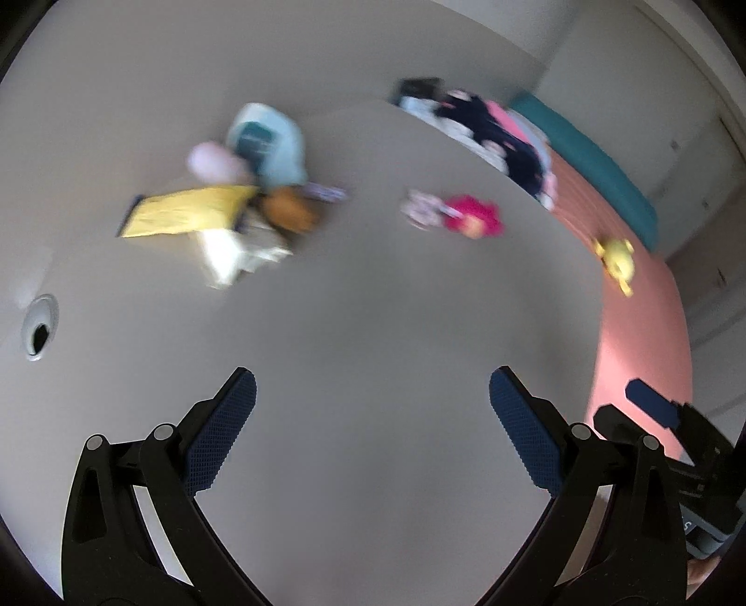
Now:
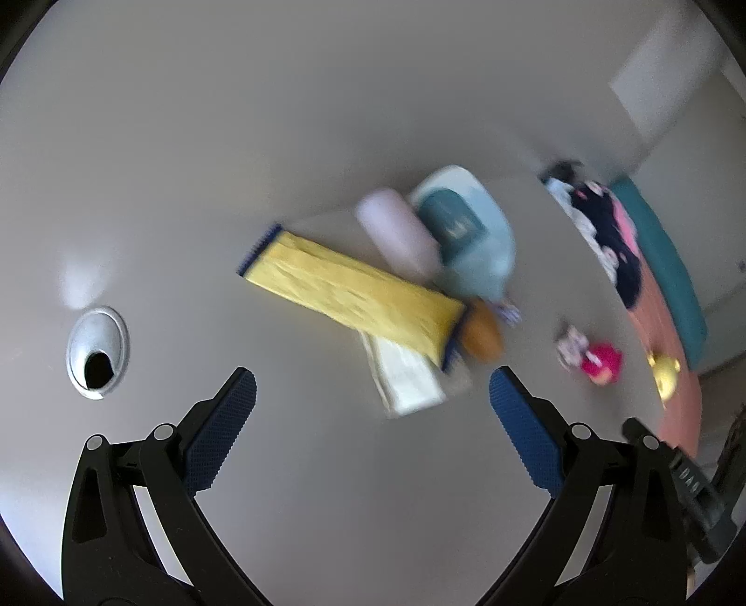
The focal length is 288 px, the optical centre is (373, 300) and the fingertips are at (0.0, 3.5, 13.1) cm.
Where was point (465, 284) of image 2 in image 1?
[272, 180]
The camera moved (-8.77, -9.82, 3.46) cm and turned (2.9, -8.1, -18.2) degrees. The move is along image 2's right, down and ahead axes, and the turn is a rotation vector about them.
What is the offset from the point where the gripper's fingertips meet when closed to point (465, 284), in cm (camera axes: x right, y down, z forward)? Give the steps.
In image 1: (272, 180)
Lens distortion: too large to triangulate
Depth ≈ 20.5 cm
Right of the camera ≈ 6.8 cm
Down from the camera ≈ -1.2 cm
From the fingertips = (right, down, depth) − fingertips = (6.8, -1.2, 20.5) − (0.0, 3.5, 13.1) = (6.8, -4.7, 7.4) cm
Would closing now pinch that exact spot? no
